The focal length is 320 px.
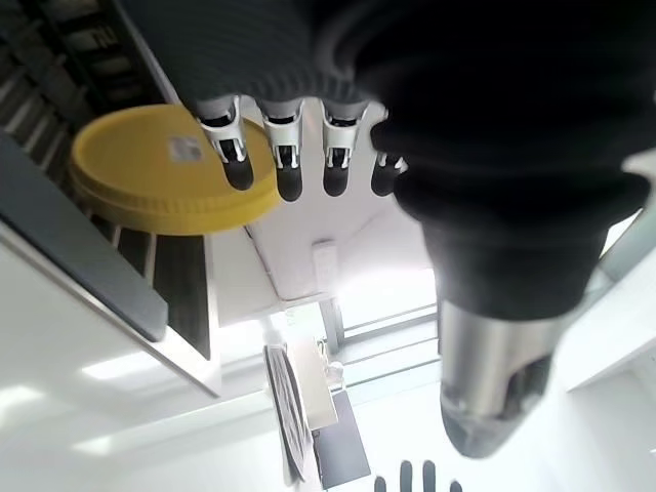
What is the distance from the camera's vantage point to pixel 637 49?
39mm

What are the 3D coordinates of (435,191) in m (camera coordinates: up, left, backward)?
(0.013, -0.019, -0.060)

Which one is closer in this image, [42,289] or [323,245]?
[42,289]

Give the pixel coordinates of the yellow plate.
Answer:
(165, 169)

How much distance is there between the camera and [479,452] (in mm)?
88

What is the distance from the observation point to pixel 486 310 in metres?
0.06

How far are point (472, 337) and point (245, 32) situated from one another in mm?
75

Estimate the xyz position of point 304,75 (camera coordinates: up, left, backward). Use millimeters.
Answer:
(38, 6, -65)

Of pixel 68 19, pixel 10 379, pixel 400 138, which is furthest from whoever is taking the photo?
pixel 68 19

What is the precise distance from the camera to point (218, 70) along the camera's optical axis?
6.8 centimetres

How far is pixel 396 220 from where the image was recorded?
908mm

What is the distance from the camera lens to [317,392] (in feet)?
3.42

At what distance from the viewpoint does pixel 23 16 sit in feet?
0.93

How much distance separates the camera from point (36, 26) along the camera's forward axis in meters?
0.30

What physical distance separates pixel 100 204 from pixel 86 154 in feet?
0.22

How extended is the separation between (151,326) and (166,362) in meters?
0.03

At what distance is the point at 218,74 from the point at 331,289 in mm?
959

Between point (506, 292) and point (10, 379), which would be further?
point (10, 379)
